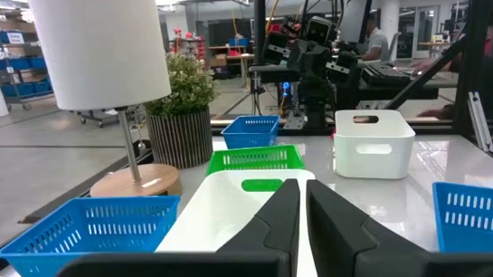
Does the blue basket at x=95, y=224 lie left or right of the jaws? Answer: Left
What advance is still needed to bring the fingertips level with the blue basket at x=95, y=224? Answer: About 9.4 in
How big a vertical shift, in the end effector's frame, aims the gripper at the blue basket at x=95, y=224? Answer: 7.5 in down
